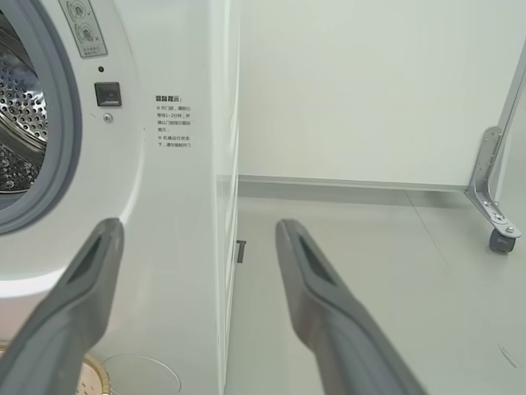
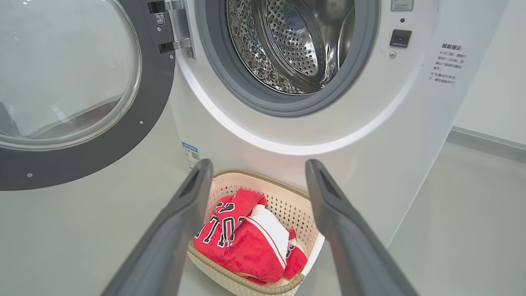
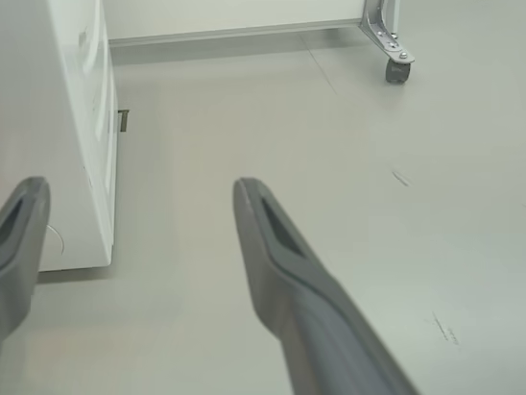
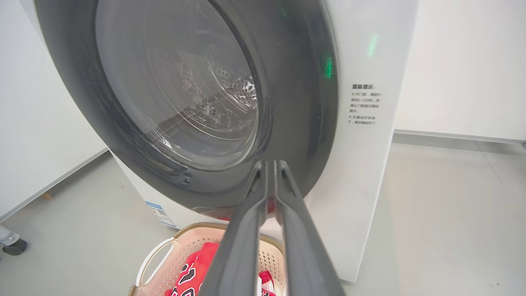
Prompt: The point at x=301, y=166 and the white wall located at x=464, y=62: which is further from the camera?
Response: white wall located at x=464, y=62

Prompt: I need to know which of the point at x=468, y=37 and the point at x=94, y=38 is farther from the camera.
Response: point at x=468, y=37

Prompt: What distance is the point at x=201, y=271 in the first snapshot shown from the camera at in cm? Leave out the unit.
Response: 36.8

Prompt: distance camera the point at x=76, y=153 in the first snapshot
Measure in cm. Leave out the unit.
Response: 32.1

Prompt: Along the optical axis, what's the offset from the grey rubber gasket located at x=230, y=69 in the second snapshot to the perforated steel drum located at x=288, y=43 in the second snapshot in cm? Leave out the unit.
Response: 23.0

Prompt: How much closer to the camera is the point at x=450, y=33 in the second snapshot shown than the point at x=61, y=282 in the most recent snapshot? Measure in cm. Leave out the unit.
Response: 27.5

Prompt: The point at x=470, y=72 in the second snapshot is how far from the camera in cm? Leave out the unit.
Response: 25.7

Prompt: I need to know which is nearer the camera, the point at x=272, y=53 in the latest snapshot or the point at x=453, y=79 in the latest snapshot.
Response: point at x=272, y=53 in the latest snapshot

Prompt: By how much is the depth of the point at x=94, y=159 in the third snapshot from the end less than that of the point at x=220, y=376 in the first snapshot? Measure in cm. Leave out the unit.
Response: 7.3

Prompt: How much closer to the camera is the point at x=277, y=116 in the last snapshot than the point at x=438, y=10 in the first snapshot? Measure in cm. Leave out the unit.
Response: 58.0

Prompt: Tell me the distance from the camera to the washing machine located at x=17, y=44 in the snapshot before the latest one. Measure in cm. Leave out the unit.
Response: 34.2

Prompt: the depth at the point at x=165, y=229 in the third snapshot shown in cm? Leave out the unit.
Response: 65.2

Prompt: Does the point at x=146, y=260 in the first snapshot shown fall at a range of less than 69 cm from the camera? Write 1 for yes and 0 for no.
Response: 1

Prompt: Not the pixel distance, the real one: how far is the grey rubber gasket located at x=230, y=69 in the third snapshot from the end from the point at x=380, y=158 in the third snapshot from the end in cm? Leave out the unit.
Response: 31.2

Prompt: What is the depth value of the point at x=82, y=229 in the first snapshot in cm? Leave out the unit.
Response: 36.3

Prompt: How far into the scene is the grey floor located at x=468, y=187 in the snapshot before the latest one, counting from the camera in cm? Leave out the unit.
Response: 76.7

